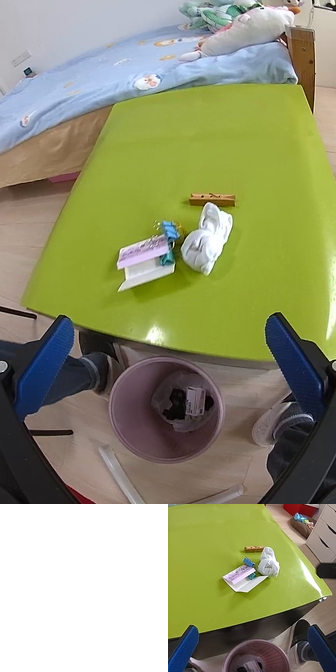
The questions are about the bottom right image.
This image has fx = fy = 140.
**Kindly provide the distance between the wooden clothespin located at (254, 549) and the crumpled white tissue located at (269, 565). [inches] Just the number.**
3.2

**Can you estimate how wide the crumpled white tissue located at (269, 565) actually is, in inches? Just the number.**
1.8

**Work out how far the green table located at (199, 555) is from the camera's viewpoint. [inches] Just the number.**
12.2

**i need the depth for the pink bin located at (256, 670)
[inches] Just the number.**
18.7

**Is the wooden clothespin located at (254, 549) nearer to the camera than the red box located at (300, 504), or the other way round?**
wooden clothespin

